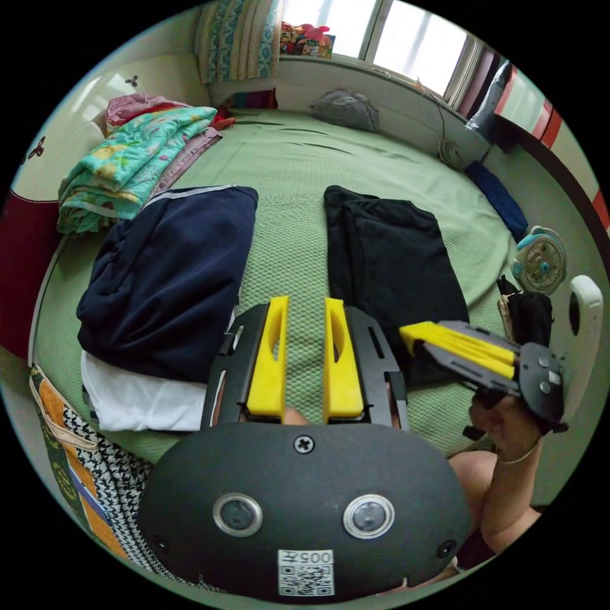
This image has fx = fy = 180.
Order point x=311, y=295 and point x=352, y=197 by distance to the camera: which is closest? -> point x=311, y=295
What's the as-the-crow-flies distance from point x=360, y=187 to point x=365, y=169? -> 13.2 cm
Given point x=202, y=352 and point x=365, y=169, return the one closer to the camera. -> point x=202, y=352
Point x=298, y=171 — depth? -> 36.0 cm
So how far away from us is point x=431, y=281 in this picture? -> 26.9 cm
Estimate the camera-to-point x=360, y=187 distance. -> 36.4 cm
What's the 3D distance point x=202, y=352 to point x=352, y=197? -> 35.5 cm
